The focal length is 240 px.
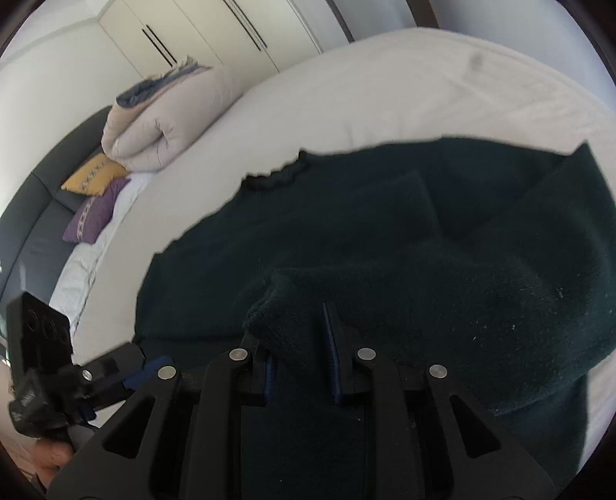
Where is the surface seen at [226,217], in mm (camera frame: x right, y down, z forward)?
(-105, -47, 309)

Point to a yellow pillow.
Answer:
(92,177)

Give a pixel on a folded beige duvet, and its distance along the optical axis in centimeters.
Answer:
[162,126], 78.3 centimeters

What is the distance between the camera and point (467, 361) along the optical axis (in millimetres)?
96

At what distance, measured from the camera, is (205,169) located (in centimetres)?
53.4

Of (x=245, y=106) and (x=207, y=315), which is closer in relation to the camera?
(x=207, y=315)

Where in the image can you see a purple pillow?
[92, 215]

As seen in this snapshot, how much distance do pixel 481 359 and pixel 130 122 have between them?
1.36 meters

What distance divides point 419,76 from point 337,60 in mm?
522

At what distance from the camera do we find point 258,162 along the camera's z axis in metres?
0.39

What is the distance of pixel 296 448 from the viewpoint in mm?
109

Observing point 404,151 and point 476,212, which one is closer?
point 476,212

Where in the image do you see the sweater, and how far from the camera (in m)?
(384, 231), 0.168 m

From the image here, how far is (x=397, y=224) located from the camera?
167 millimetres

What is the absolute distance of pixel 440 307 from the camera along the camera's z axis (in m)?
0.12

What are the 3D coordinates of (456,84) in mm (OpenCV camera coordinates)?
(256, -286, 270)

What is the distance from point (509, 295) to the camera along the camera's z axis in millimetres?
98

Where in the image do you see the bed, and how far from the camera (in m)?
(384, 85), 0.365 m

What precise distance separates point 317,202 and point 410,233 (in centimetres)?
10.5

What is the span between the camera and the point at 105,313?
0.42m

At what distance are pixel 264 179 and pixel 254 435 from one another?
0.949 feet

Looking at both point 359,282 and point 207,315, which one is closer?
point 359,282
